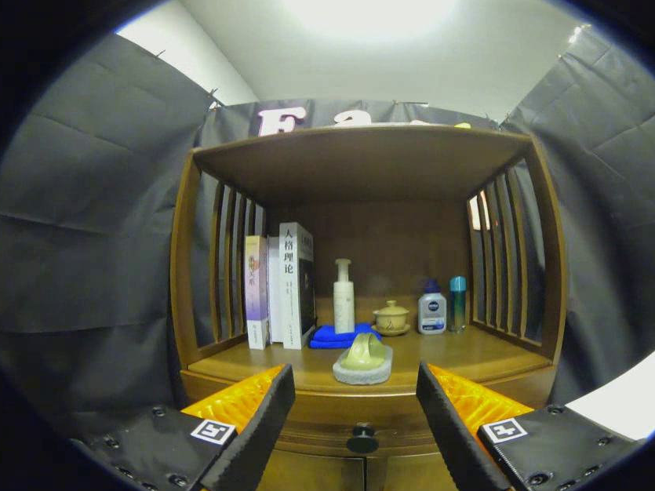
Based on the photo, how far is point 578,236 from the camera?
0.677 meters

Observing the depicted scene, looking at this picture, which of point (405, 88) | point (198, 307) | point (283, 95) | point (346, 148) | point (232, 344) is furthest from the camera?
point (283, 95)

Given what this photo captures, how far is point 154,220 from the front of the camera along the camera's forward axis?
0.843 metres

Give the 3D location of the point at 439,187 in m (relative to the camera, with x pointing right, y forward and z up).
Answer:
(0.245, 0.524, 0.153)

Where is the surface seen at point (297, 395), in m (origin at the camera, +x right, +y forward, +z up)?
(-0.042, 0.254, -0.201)

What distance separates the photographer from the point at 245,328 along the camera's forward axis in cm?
49.7

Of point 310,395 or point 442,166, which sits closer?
point 310,395

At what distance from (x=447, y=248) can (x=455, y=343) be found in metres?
0.297

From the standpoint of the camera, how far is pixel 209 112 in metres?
1.195

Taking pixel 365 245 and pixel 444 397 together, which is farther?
pixel 365 245

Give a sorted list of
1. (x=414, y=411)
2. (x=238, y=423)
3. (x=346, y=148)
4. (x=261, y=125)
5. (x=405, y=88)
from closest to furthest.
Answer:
1. (x=238, y=423)
2. (x=414, y=411)
3. (x=346, y=148)
4. (x=261, y=125)
5. (x=405, y=88)

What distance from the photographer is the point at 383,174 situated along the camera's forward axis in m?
0.475

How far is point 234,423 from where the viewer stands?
0.072 m

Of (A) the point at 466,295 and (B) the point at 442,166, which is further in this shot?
(A) the point at 466,295

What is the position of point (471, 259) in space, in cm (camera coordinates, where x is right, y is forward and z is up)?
(35.4, 56.7, -3.4)

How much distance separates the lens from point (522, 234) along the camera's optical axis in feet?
1.105

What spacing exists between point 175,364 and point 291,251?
2.446 feet

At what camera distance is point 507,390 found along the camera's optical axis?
8.35 inches

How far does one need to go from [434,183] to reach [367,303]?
0.360 m

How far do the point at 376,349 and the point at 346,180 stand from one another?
370 millimetres

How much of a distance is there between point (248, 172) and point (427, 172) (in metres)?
0.336

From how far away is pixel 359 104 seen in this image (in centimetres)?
136.8

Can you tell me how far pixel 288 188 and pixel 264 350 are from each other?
0.381 m
